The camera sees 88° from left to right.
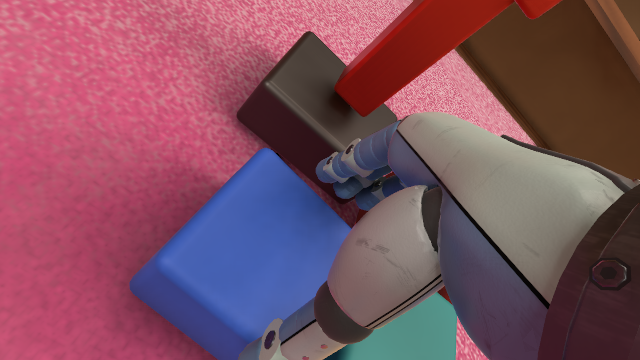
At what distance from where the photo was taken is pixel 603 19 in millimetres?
977

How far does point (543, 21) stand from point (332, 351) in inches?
75.77

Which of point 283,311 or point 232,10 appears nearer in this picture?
point 283,311

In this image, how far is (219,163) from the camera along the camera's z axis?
234mm

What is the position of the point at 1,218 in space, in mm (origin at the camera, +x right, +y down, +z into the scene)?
(-146, 18, 151)

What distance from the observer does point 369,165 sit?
14.1 cm

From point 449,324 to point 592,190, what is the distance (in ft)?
0.65

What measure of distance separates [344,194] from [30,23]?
21.0 cm

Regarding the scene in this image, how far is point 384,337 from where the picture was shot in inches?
7.16

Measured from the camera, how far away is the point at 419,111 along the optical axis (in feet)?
1.56

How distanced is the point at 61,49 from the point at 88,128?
5.5cm

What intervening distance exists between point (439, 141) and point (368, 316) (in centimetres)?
4.9

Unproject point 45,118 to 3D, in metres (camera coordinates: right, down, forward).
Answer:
(-0.149, -0.033, 0.179)

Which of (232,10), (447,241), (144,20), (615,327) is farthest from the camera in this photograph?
(232,10)

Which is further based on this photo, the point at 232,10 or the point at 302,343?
the point at 232,10

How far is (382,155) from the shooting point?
0.427ft

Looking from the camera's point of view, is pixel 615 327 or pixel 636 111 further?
pixel 636 111

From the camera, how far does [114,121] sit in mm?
201

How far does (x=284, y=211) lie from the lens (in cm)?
17.6

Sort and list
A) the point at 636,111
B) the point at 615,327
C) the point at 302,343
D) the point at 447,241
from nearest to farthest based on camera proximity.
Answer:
the point at 615,327 → the point at 447,241 → the point at 302,343 → the point at 636,111

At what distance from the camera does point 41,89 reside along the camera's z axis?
0.18 metres

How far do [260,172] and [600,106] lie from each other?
7.038 ft

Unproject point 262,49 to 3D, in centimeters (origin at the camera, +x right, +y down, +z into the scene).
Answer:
(-5.5, -12.5, 31.6)
